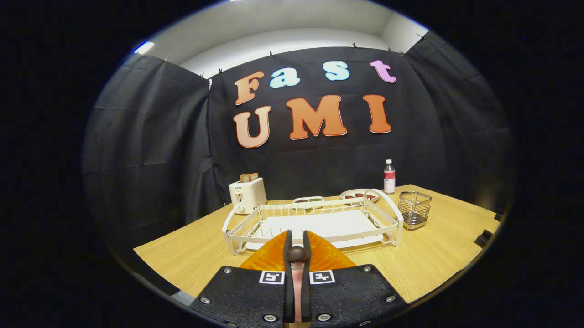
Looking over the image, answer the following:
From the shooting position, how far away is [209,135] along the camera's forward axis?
0.979 meters

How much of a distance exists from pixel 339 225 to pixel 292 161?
1.854 ft

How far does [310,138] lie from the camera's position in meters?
0.856

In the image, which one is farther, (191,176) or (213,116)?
(213,116)

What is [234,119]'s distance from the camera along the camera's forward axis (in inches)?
36.92

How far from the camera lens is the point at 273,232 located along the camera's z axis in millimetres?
408

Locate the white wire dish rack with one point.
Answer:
[320,207]

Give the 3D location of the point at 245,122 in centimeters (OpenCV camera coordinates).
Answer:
(-33.8, -37.0, 92.3)

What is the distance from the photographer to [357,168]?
81.6 cm

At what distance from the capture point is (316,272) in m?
0.066

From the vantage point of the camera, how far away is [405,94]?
68.7 cm

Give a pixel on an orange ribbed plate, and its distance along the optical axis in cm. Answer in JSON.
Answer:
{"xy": [326, 257], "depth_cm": 8.9}

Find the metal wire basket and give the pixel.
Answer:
(414, 208)

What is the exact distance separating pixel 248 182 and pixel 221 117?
0.719m

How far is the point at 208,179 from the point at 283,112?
2.385ft

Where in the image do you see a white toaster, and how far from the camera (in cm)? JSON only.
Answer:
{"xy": [247, 194], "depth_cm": 58.5}

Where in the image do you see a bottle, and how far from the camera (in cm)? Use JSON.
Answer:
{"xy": [389, 176], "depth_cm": 60.5}

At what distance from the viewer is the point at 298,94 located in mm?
841

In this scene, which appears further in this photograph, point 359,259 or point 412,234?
point 412,234

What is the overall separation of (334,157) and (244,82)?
91.6 centimetres

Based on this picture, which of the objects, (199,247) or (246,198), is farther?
(246,198)

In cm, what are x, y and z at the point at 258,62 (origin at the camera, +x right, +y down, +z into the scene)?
(-29.7, -100.1, 86.8)

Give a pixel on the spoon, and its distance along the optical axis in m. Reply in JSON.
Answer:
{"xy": [296, 254], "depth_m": 0.089}
